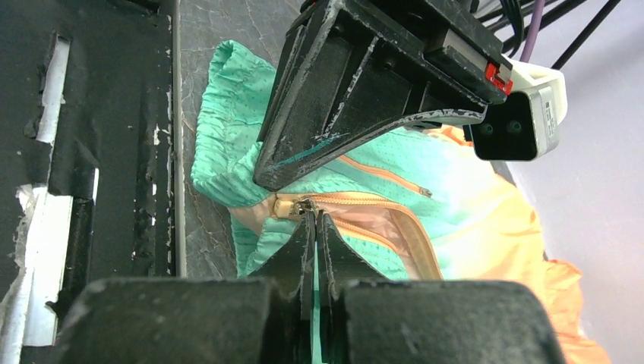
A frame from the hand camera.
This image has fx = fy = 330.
[INFO] shallower of the surface at [281, 40] and the surface at [219, 63]: surface at [219, 63]
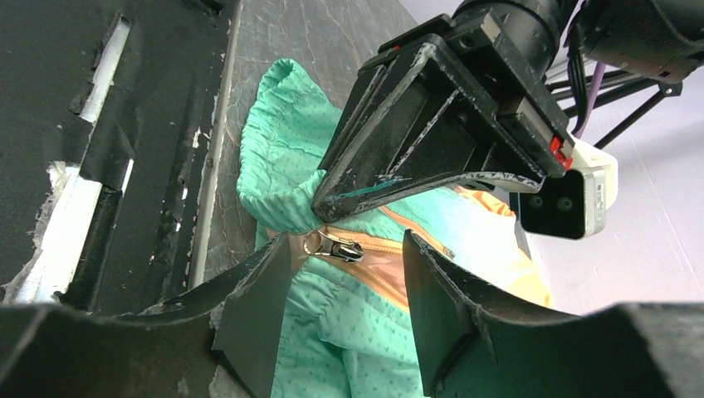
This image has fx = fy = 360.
[INFO] shallower of the surface at [506, 231] and the surface at [682, 162]: surface at [506, 231]
